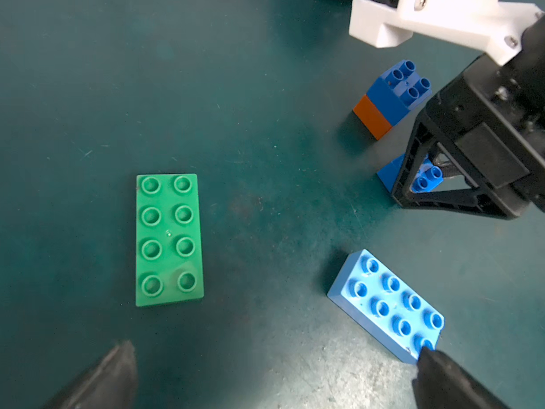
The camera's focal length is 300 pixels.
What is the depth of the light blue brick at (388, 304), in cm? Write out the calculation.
True size: about 3.5 cm
Opposite edges: (366, 331), (406, 284)
Size in pixels = sqrt((406 - 366)^2 + (331 - 284)^2) = 62 px
Depth = focal length * true size / size in pixels = 300 * 3.5 / 62 = 16.9 cm
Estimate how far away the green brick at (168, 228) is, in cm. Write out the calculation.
True size: about 6.3 cm
Opposite edges: (167, 174), (170, 302)
Size in pixels = sqrt((170 - 167)^2 + (302 - 174)^2) = 128 px
Depth = focal length * true size / size in pixels = 300 * 6.3 / 128 = 14.8 cm
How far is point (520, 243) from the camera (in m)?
0.241
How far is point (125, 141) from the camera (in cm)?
18.0
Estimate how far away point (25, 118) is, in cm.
16.9
